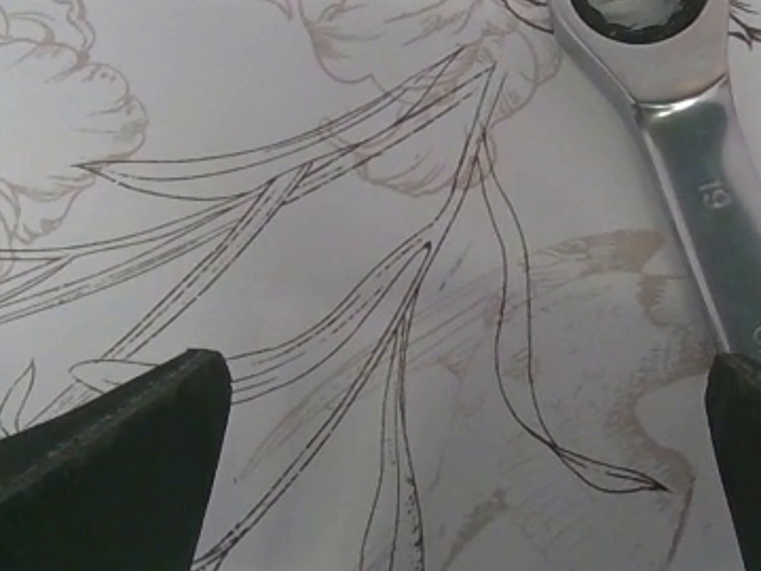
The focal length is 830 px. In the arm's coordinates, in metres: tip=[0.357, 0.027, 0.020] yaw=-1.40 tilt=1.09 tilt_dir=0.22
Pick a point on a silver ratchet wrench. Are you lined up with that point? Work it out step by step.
Silver ratchet wrench: pixel (664, 70)
Going straight down, the gripper lands at: (451, 376)
Gap right in the picture ≈ 0.045 m
Gap up in the picture ≈ 0.061 m
Picture right, in the arm's axes = (cos(yaw), sin(yaw)) = (cos(-1.40), sin(-1.40)) = (0.170, -0.985)
Picture up, in the arm's axes = (-sin(yaw), cos(yaw)) = (0.985, 0.170)
Move = gap right × picture right + gap up × picture up = 0.045 × (0.170, -0.985) + 0.061 × (0.985, 0.170) = (0.068, -0.034) m
Goal = tip + move = (0.357, 0.027) + (0.068, -0.034) = (0.425, -0.007) m
Length of the move = √(0.068² + (-0.034)²) = 0.076 m
Lined up (within 0.02 m)? 0.076 ≥ 0.02, so no
